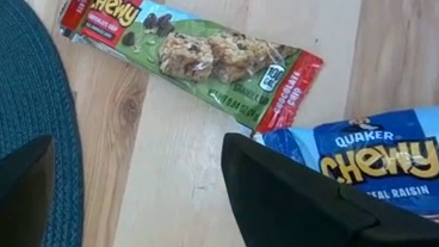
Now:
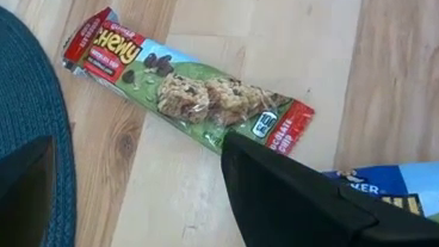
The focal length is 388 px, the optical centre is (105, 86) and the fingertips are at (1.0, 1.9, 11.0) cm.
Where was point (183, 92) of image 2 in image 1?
[186, 50]
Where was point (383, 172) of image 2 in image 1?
[398, 117]
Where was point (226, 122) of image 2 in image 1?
[231, 78]
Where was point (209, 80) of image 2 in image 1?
[212, 36]
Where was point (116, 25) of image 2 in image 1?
out of view
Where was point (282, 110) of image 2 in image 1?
[289, 62]
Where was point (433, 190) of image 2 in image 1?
out of view
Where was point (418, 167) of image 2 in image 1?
[434, 110]
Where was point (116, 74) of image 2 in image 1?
[115, 38]
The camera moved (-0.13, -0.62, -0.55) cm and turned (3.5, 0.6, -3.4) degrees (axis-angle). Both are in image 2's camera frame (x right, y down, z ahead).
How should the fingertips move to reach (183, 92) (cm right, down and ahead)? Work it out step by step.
In image 1: (186, 50)
Lens distortion: small
With the camera's turn undone = (186, 50) rotated by (-3.5, -0.6, 3.4) degrees = (183, 79)
Shift in y = 79 − 92 = -13 px
Pixels from centre = 79 − 86 = -7 px
Depth = (focal length × move down − pixels from centre × move ahead) ÷ shift = (388 × (-0.62) − (-7) × (-0.55)) ÷ (-13) = (-240.56 − 3.85) ÷ (-13) = -244.41 ÷ (-13) = 18.8 cm
Right of the camera = (x − centre x) × depth ÷ focal length = (183 − 105) × 18.8 ÷ 388 = 3.8 cm
Down from the camera = (y − centre y) × depth ÷ focal length = (92 − 86) × 18.8 ÷ 388 = 0.3 cm
From the fingertips = (right, down, depth) − fingertips = (3.8, 0.3, 18.8) − (1.0, 1.9, 11.0) = (2.8, -1.6, 7.8) cm
Would the fingertips close on that exact spot? no
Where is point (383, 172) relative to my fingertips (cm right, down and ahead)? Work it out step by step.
In image 1: (398, 117)
Lens distortion: small, but the shift is too small to rely on once the turn is undone
Estimated depth ≈ 13.3 cm
Right of the camera ≈ 9.7 cm
Down from the camera ≈ 3.0 cm
From the fingertips = (right, down, depth) − fingertips = (9.7, 3.0, 13.3) − (1.0, 1.9, 11.0) = (8.7, 1.1, 2.3) cm
Would the fingertips close on that exact spot? no
